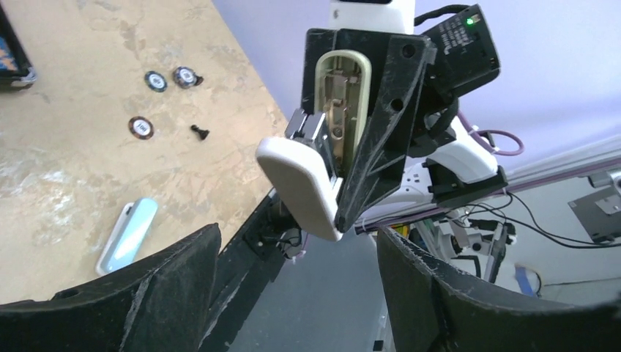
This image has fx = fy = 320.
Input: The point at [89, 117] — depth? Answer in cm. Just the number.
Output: 44.9
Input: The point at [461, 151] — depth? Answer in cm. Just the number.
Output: 42.0
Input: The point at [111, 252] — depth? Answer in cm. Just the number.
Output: 38.7
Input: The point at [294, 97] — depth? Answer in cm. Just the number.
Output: 84.3
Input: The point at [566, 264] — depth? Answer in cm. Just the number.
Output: 256.4
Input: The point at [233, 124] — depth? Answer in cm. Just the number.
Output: 68.6
